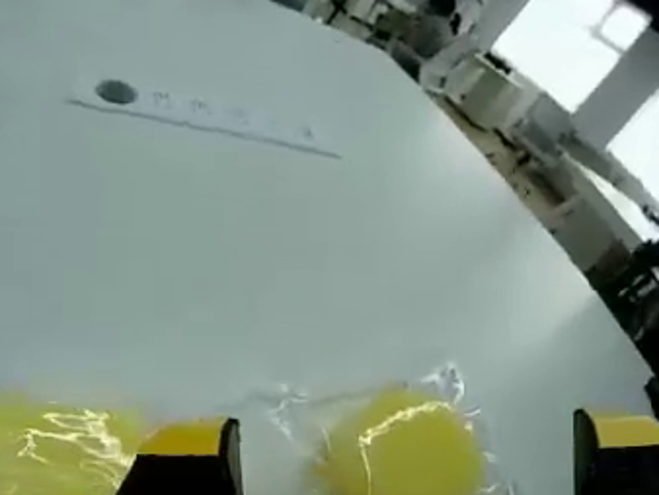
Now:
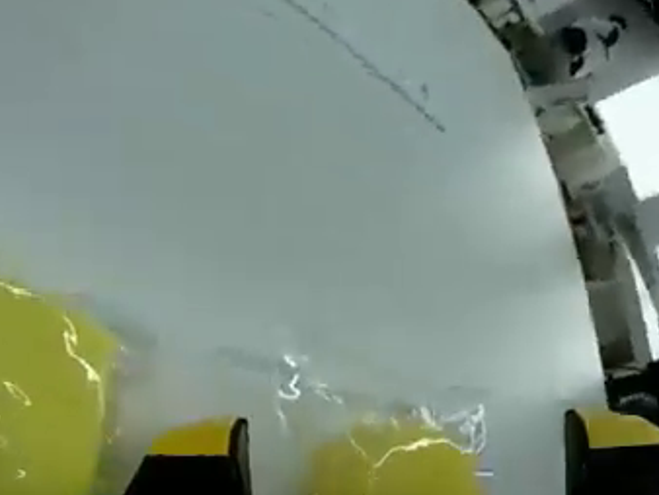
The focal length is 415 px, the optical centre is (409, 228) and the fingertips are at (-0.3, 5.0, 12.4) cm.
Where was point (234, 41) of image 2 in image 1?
[136, 175]
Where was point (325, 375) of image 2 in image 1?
[309, 387]
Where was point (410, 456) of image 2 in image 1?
[398, 425]
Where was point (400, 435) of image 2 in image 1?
[384, 408]
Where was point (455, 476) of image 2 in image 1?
[445, 430]
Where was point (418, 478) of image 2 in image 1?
[410, 442]
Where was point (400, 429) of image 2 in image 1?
[382, 403]
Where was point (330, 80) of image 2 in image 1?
[224, 166]
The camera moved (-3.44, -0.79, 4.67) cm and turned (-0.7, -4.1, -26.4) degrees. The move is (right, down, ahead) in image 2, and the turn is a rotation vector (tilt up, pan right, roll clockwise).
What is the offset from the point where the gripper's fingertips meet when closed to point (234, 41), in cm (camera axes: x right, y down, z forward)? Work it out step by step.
Same point in image 1: (136, 175)
Lens distortion: too large to triangulate
Depth by eye ~ 20.2 cm
Right of the camera ~ -9.8 cm
Down from the camera ~ -10.5 cm
From the fingertips = (right, down, depth) - fingertips = (-9.8, -10.5, 20.2) - (-0.3, 5.0, 12.4) = (-9.5, -15.5, 7.8) cm
Would closing now pinch that exact spot? no
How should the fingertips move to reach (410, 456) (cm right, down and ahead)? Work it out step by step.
Same point in image 1: (398, 425)
Lens distortion: too large to triangulate
Depth by eye ~ 14.3 cm
Right of the camera ~ 0.1 cm
Down from the camera ~ 8.9 cm
From the fingertips = (right, down, depth) - fingertips = (0.1, 8.9, 14.3) - (-0.3, 5.0, 12.4) = (0.4, 3.9, 1.9) cm
Would closing now pinch that exact spot? no
